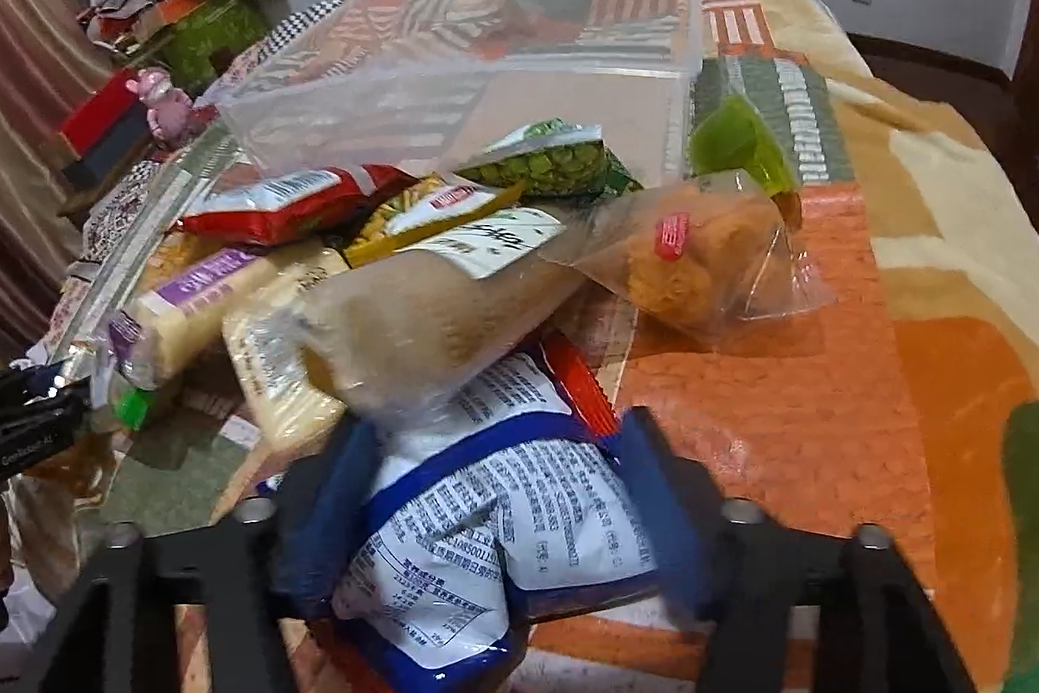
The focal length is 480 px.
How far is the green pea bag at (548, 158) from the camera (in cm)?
17.4
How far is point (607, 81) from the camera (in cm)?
15.6
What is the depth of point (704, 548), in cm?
6.2
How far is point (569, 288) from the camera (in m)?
0.148
